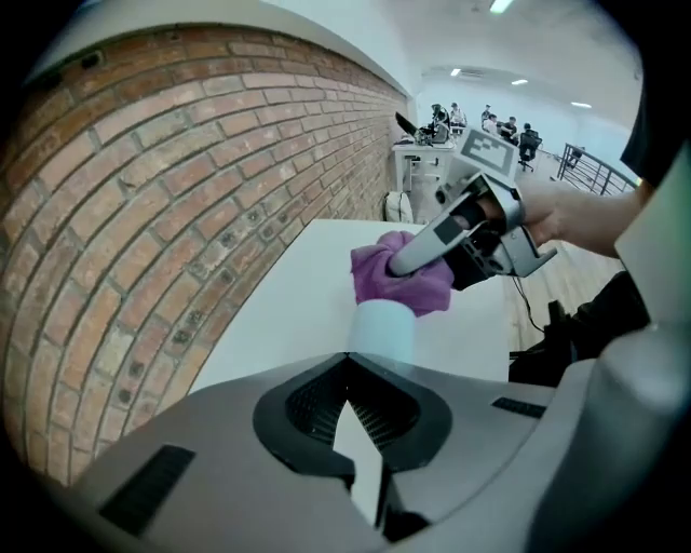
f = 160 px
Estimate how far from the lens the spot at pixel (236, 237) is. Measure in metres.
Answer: 0.368 m.
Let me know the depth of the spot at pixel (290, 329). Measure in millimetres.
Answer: 348 mm.
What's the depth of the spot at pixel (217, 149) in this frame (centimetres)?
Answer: 26.1 cm.
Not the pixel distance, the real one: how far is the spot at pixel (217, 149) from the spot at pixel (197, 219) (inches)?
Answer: 6.7 in.
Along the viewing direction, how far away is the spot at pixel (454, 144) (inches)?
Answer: 45.0 in.
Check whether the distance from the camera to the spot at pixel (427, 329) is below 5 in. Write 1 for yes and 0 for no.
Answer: 0
